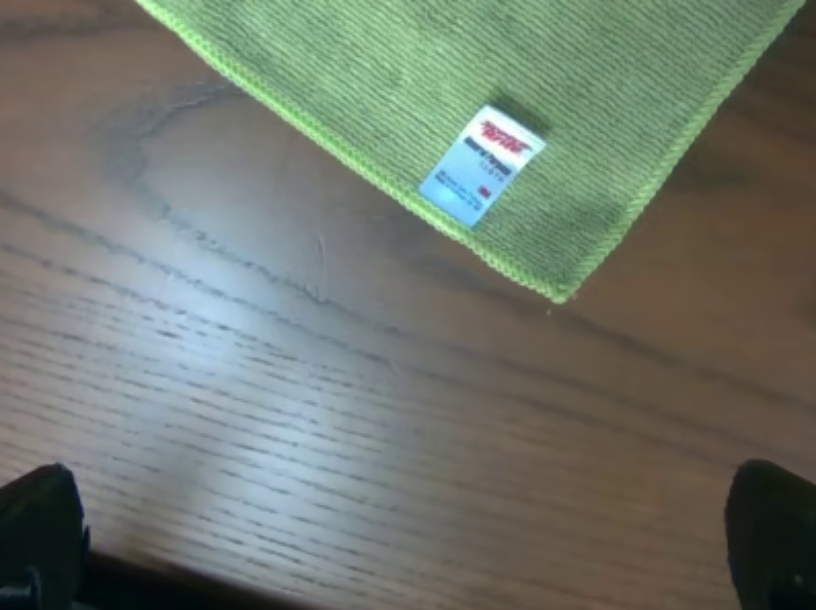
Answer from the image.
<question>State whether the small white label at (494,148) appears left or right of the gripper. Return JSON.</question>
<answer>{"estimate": "right"}</answer>
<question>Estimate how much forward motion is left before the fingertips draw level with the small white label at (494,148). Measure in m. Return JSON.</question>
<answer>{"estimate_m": 0.130}</answer>
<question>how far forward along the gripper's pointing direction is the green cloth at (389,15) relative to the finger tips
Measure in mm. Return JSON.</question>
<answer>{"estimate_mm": 141}</answer>
